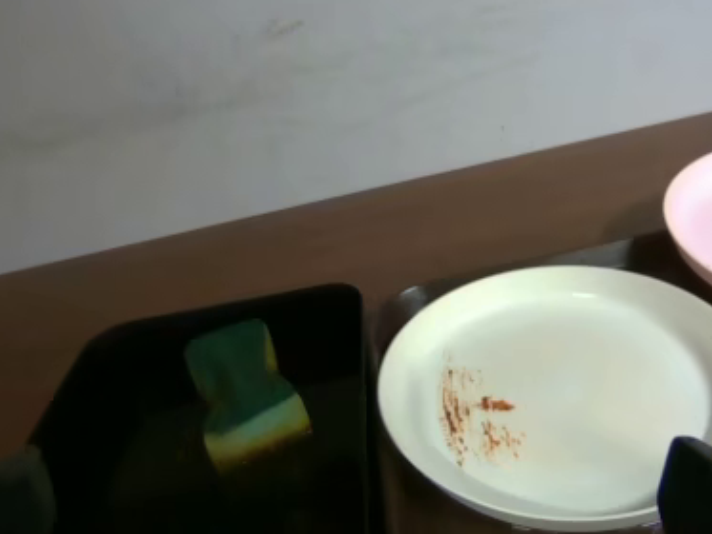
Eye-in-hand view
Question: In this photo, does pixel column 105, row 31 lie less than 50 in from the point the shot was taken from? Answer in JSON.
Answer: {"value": true}

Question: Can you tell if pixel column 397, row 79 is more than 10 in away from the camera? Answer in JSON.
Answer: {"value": true}

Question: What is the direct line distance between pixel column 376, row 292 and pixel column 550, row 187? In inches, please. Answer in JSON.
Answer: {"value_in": 8}

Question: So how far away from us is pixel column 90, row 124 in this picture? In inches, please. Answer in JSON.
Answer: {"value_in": 24}

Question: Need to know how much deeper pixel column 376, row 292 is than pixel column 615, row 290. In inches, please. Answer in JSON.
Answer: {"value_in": 4}

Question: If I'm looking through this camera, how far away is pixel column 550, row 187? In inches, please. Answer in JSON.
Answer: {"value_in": 22}

